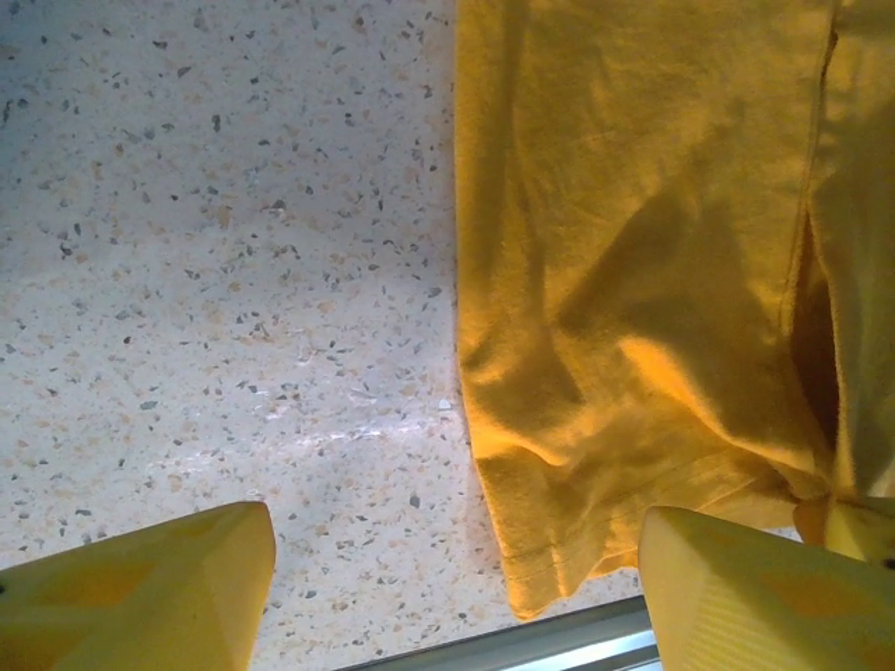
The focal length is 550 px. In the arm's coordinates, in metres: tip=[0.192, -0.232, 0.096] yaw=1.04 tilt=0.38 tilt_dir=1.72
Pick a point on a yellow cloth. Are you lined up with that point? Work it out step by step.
Yellow cloth: at (676, 164)
Spot straight below the gripper: (375, 382)
Error right in the image ≈ 0.099 m
Error up in the image ≈ 0.068 m
Image right, in the arm's axes = (cos(yaw), sin(yaw)) = (cos(1.04), sin(1.04)) = (0.506, 0.862)
Image up, in the arm's axes = (-sin(yaw), cos(yaw)) = (-0.862, 0.506)
Move = error right * image right + error up * image up = 0.099 * (0.506, 0.862) + 0.068 * (-0.862, 0.506) = (-0.009, 0.120) m
Target = tip + move = (0.192, -0.232) + (-0.009, 0.120) = (0.183, -0.112) m
Length of the move = sqrt((-0.009)^2 + 0.120^2) = 0.120 m
Lined up (within 0.02 m)? 0.120 >= 0.02, so no
